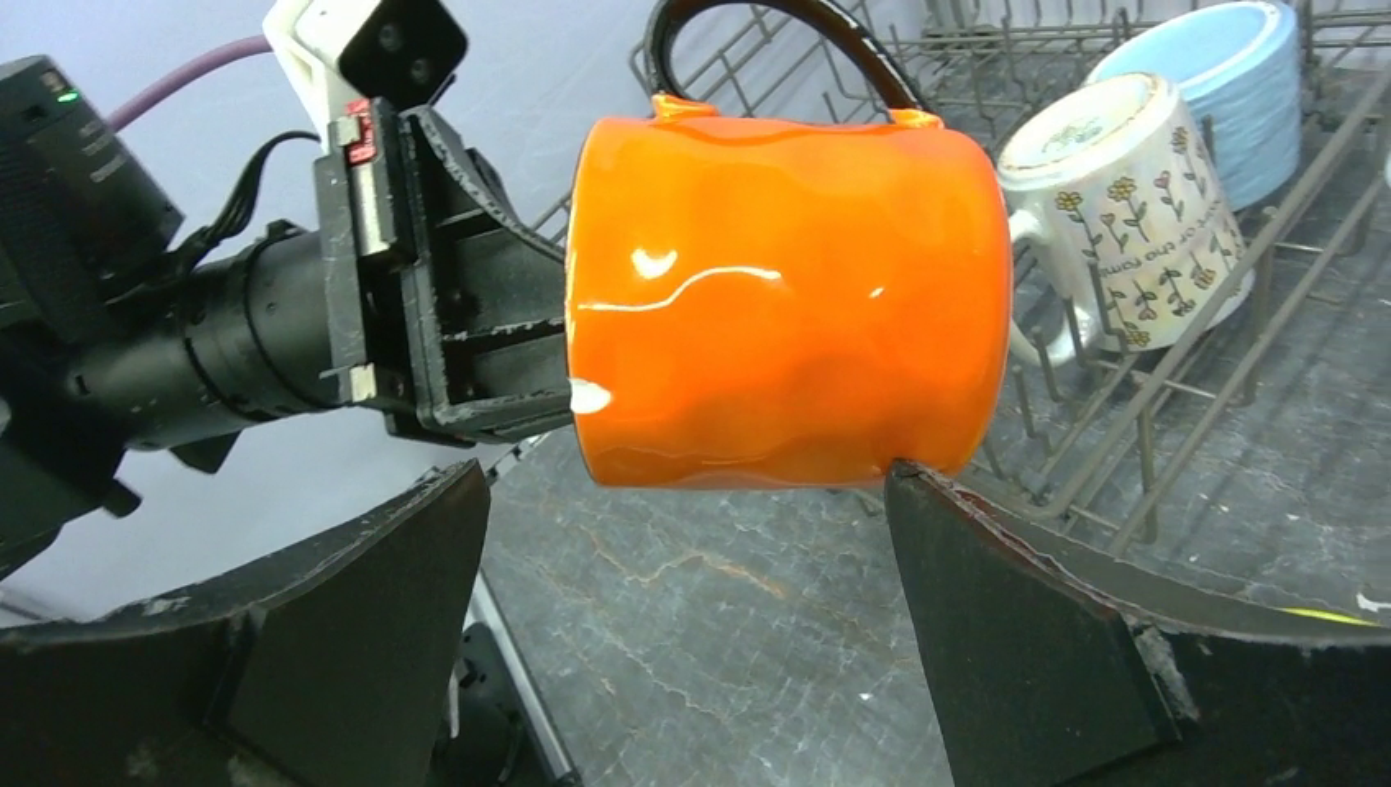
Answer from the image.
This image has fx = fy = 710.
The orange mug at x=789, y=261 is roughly 8 cm across.
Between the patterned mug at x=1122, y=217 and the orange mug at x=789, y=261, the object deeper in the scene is the patterned mug.
